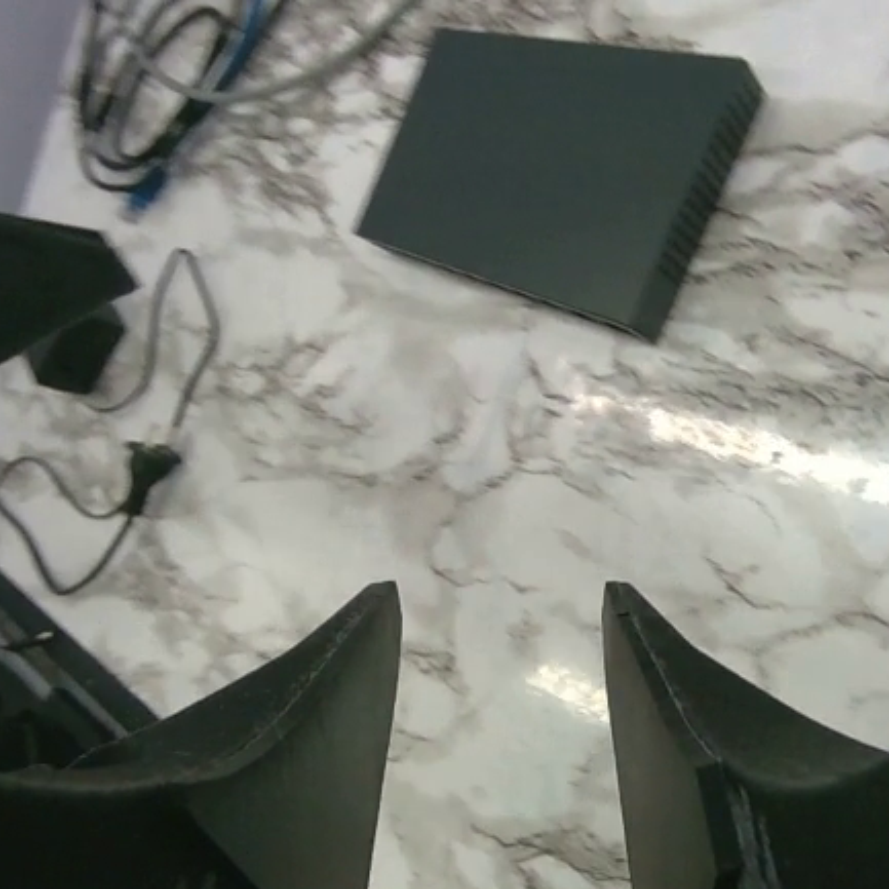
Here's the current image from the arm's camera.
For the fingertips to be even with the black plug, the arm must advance 22.6 cm.
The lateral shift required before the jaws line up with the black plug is 20.5 cm to the left.
